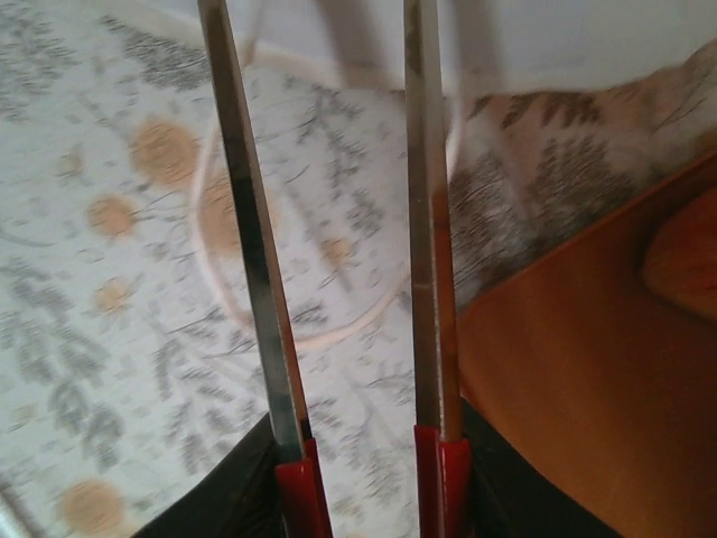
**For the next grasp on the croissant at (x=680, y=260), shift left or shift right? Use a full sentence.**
From the hand's current position, the croissant at (x=680, y=260) is to the right.

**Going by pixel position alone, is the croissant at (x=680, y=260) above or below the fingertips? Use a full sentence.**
The croissant at (x=680, y=260) appears above the fingertips in the photo.

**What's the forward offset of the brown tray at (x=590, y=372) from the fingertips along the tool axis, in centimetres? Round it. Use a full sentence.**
Ignoring sideways offset, the brown tray at (x=590, y=372) is ahead of the fingertips along the gripper's axis by 11 centimetres.

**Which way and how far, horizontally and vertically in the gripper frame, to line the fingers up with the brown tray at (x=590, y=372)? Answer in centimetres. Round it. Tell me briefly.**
Go 12 centimetres to the right and 8 centimetres down.

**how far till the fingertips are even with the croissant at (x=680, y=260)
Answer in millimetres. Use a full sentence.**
Depth-wise, along the approach, the croissant at (x=680, y=260) lies in front of the fingers by 115 millimetres.

